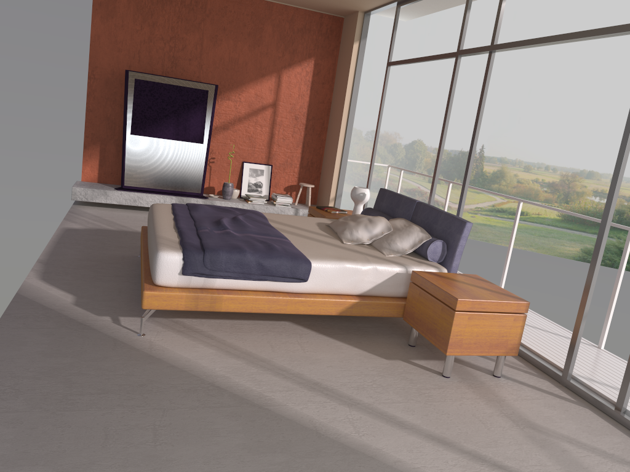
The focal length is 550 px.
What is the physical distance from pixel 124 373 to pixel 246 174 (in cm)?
550

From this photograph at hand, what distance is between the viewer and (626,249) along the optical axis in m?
4.27

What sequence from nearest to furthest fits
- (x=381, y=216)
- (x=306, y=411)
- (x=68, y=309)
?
(x=306, y=411) → (x=68, y=309) → (x=381, y=216)

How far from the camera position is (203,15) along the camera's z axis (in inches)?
300

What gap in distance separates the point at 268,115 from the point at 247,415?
19.9 feet

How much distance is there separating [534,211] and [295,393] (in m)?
22.0

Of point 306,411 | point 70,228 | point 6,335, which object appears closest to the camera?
point 306,411

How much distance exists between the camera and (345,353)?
12.4 feet

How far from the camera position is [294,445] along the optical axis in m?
2.60

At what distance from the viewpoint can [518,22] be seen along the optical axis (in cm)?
2221

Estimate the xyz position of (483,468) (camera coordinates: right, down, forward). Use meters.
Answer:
(0.82, 1.13, 2.65)

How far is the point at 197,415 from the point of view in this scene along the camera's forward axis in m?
2.74

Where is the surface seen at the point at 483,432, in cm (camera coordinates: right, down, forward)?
(92, 108, 298)

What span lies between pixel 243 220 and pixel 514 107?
67.8 feet

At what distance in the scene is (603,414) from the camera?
343cm

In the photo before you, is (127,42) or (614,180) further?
(127,42)

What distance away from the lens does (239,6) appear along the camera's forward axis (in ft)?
25.3

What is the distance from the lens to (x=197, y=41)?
767 centimetres

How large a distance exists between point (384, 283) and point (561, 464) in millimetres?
1703

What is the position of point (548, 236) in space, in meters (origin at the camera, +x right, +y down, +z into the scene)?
(9.77, 0.01, 22.84)

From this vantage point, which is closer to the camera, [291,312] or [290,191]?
[291,312]

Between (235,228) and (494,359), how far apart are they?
2239mm

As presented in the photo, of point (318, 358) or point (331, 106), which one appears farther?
point (331, 106)
